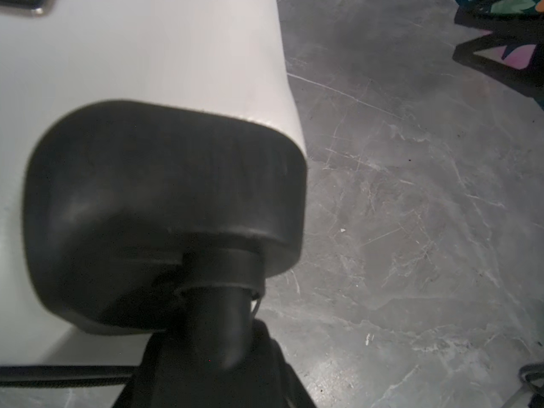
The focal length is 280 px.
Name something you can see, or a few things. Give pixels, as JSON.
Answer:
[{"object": "caster", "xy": [221, 331]}, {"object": "black wheel mount", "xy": [164, 208]}]

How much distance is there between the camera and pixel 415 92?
0.511 metres

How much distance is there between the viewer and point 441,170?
1.520 feet

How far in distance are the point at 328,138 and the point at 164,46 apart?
13.62 inches

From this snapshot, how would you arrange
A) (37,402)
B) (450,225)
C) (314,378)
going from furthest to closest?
(450,225) → (314,378) → (37,402)

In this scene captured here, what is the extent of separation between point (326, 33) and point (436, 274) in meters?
0.369

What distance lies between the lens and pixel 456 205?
44.8cm

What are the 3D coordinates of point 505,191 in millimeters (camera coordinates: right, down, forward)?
(330, -15, 491)

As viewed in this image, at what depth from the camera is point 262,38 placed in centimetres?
10.5

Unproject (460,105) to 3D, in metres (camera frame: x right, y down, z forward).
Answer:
(0.292, -0.146, 0.534)

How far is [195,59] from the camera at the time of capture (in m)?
0.086

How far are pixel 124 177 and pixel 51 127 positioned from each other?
0.080 feet

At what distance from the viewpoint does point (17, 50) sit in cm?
7.2

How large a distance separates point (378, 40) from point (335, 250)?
1.192ft

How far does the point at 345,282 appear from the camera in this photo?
34.4 centimetres

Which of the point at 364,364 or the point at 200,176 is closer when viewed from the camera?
the point at 200,176

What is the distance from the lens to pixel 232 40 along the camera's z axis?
0.314 ft

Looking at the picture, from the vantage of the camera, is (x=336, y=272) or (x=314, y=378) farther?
(x=336, y=272)
